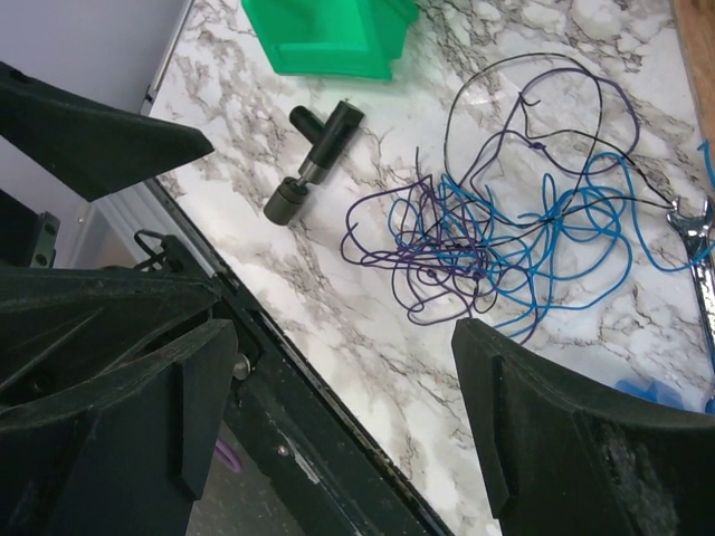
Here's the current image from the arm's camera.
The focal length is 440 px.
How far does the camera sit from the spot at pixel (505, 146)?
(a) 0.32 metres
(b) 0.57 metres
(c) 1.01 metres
(a)
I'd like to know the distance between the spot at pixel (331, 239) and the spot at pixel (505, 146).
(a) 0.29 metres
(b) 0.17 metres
(b)
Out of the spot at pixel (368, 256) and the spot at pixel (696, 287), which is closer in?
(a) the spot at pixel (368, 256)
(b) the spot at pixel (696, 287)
(b)
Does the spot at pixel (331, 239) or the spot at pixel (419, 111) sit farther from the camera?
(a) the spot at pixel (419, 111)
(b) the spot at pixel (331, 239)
(b)
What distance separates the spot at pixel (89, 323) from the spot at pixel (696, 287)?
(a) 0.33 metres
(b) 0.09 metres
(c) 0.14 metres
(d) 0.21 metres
(a)
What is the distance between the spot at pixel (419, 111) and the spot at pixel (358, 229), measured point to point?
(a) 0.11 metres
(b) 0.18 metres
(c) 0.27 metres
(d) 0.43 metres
(a)
